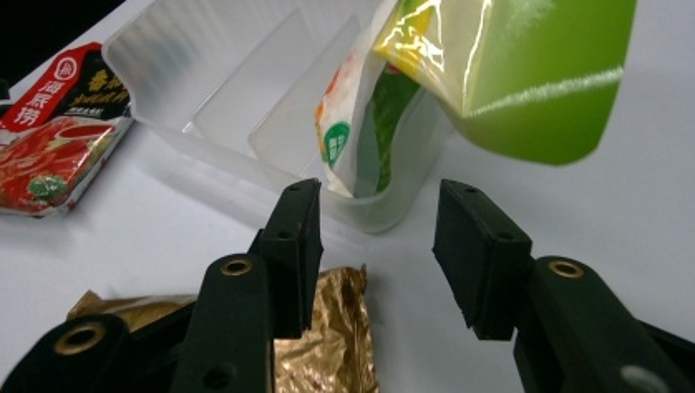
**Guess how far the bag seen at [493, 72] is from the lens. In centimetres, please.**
8.6 cm.

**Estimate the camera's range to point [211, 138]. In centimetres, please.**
25.3 cm.

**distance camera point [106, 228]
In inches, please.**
11.1 in.

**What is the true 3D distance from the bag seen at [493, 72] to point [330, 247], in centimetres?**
16.1 cm.

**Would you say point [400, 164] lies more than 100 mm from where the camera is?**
Yes.

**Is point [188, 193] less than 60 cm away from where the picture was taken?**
Yes.

